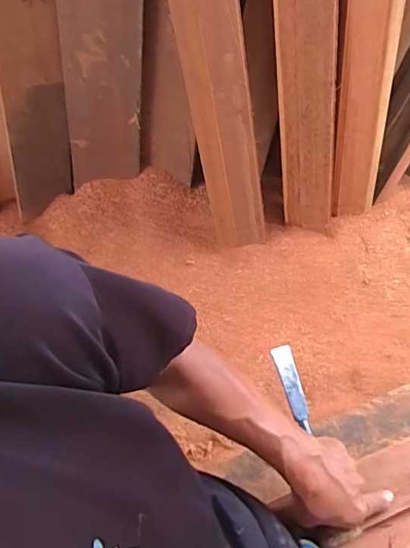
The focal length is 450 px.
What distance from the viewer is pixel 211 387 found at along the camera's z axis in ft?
1.72

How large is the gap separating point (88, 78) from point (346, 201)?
2.058 ft

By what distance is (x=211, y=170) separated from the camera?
825 millimetres

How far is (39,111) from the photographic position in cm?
80.0

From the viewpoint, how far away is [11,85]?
2.474 ft

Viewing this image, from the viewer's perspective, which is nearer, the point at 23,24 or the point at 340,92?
the point at 23,24

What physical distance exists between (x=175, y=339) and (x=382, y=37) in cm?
61.5

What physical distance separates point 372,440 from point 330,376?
0.16 meters

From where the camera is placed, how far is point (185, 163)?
0.92m

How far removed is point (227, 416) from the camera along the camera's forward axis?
0.53m

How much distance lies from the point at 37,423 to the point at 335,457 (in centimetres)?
43.9

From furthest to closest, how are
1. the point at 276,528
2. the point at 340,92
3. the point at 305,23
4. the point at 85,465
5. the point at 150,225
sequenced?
the point at 150,225 → the point at 340,92 → the point at 305,23 → the point at 276,528 → the point at 85,465

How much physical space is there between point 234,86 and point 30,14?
0.34 m

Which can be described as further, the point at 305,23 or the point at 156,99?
the point at 156,99

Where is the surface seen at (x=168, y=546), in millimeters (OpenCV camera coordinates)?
(-22, 187, 380)

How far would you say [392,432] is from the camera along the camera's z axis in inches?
28.01

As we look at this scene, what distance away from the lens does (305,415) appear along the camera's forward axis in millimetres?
656

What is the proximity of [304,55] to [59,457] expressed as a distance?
66.8 cm

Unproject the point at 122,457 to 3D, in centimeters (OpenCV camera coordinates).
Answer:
(-4.8, 10.5, 31.3)

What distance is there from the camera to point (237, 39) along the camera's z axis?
63.2 cm

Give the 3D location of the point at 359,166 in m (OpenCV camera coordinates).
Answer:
(0.349, -0.241, 0.942)

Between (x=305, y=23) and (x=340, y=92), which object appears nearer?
(x=305, y=23)

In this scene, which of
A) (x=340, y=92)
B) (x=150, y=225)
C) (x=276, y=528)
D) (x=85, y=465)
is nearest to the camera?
(x=85, y=465)
